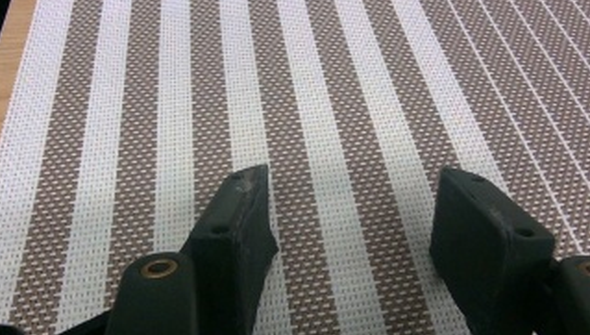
Operator: Point [169, 278] or point [143, 132]: which one is nearer the camera? Reply in plain English.
Robot: Point [169, 278] and point [143, 132] differ in depth, and the closer of them is point [169, 278].
Operator: I'd like the distance from the camera to point [411, 202]. Round it. Reply in plain English.
Robot: The z-distance from the camera to point [411, 202] is 4 inches.
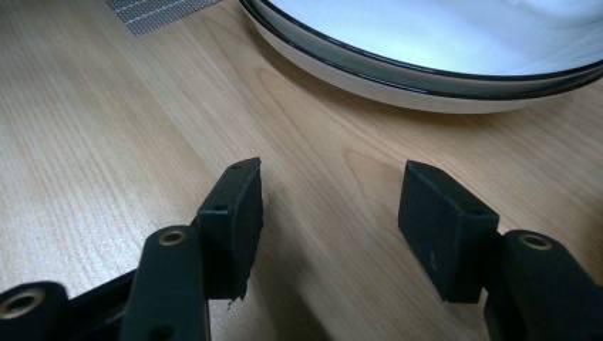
Operator: Point [420, 237] or point [27, 120]: which one is nearer the camera? Reply in plain English.
Robot: Point [420, 237] and point [27, 120] differ in depth, and the closer of them is point [420, 237].
Operator: I'd like the distance from the camera to point [232, 250]. Round it. Reply in plain English.
Robot: The z-distance from the camera to point [232, 250] is 3 inches.
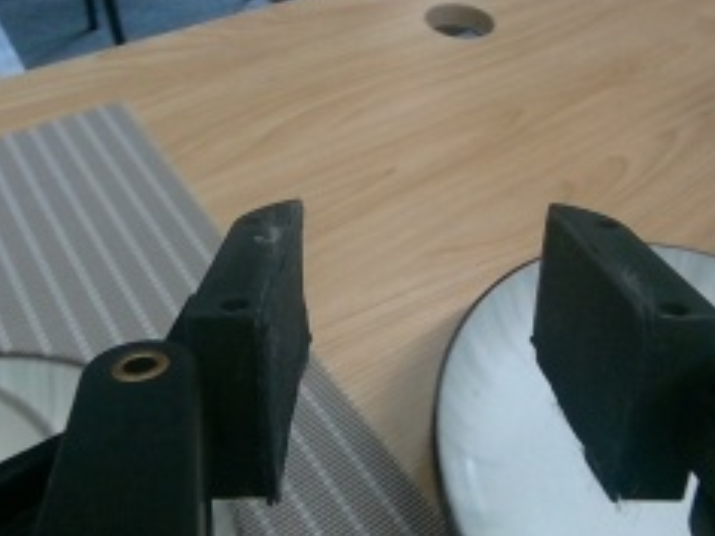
Operator: Point [652, 186] or point [116, 261]: which one is nearer the camera? Reply in plain English.
Robot: Point [652, 186] and point [116, 261] differ in depth, and the closer of them is point [116, 261].
Operator: I'd like the distance from the camera to point [22, 180]. Round it. Reply in plain English.
Robot: The z-distance from the camera to point [22, 180] is 13 inches.
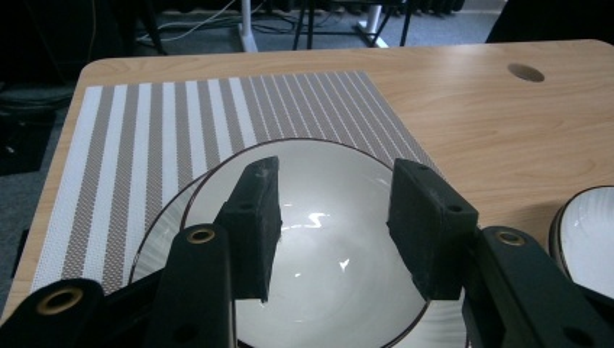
Operator: Point [420, 28] or point [252, 239]: which one is nearer the camera? Reply in plain English.
Robot: Point [420, 28] and point [252, 239] differ in depth, and the closer of them is point [252, 239].
Operator: I'd like the distance from the camera to point [180, 311]. Round it. Reply in plain English.
Robot: The z-distance from the camera to point [180, 311] is 2 inches.
